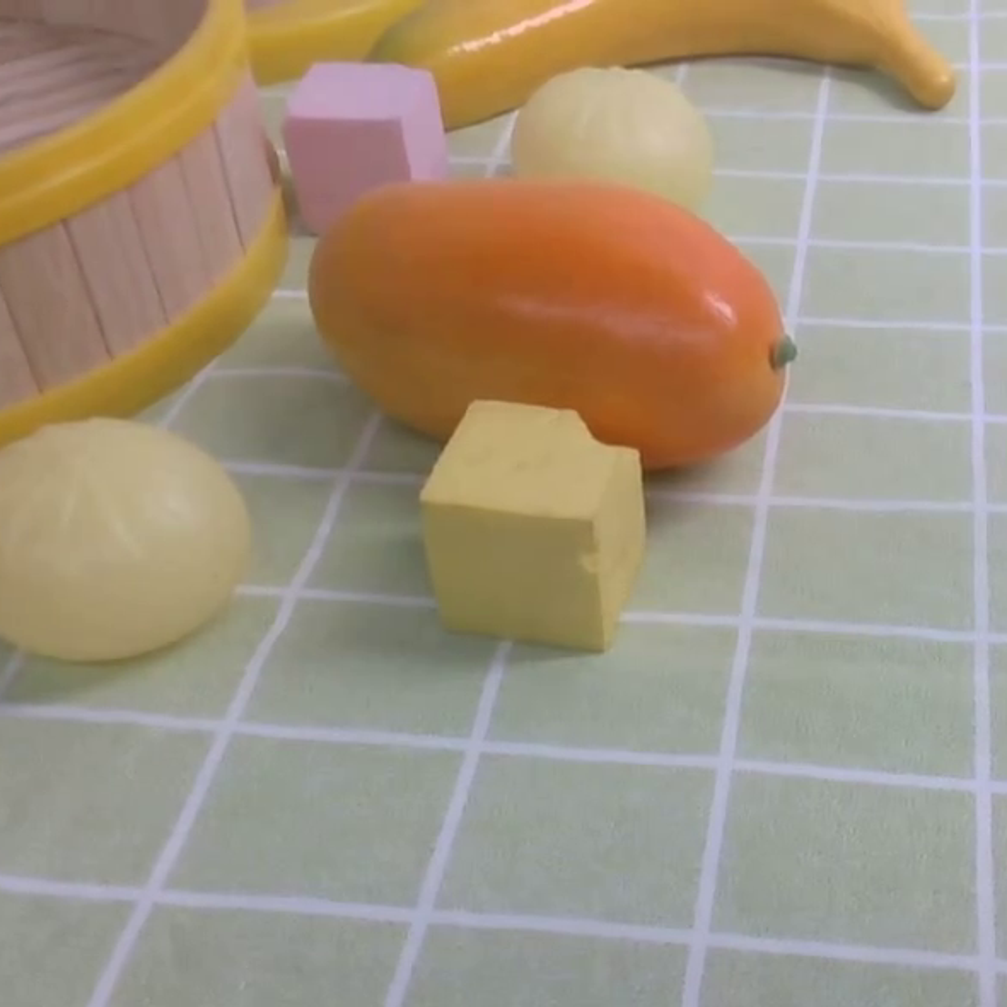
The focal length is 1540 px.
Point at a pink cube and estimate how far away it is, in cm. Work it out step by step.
Position in the image: (362, 122)
Endpoints: (288, 155), (441, 121)
Size in the image = √((441 - 288)² + (155 - 121)²) = 157 px
Physical size ≈ 4.3 cm
Distance = focal length · physical size / size in the image = 1540 · 4.3 / 157 = 42.2 cm
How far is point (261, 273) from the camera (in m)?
0.41
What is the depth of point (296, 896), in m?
0.27
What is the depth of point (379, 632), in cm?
31.8
